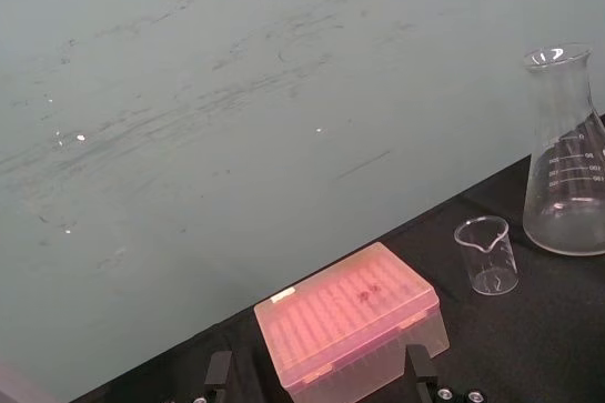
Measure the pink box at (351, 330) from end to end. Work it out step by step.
Real size ≈ 11.3 cm
Endpoints: (275, 370), (433, 288)
Apparent size = √((433 - 275)² + (370 - 288)²) = 178 px
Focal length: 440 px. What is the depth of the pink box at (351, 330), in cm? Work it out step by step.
Distance = focal length · real size / apparent size = 440 · 11.3 / 178 = 27.9 cm
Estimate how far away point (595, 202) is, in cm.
30.5
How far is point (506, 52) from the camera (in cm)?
72.4
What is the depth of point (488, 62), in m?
0.72
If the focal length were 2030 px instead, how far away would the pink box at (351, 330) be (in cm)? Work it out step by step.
Distance = focal length · real size / apparent size = 2030 · 11.3 / 178 = 128.9 cm
